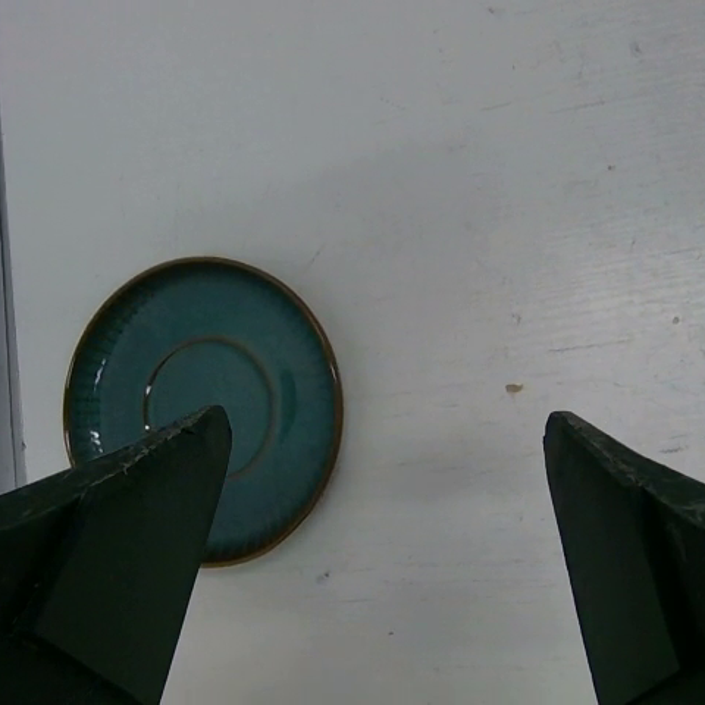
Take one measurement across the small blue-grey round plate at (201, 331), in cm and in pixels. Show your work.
Real size: about 13.6 cm
Edges: (98, 313), (325, 485)
Apparent size = sqrt((325 - 98)^2 + (485 - 313)^2) = 285 px
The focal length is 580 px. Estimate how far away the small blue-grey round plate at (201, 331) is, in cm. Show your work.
Depth = focal length * real size / apparent size = 580 * 13.6 / 285 = 27.7 cm
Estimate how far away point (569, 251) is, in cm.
24.4
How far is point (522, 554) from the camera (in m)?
0.24
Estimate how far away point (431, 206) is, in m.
0.26
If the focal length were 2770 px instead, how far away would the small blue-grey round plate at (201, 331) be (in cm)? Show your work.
Depth = focal length * real size / apparent size = 2770 * 13.6 / 285 = 132.2 cm
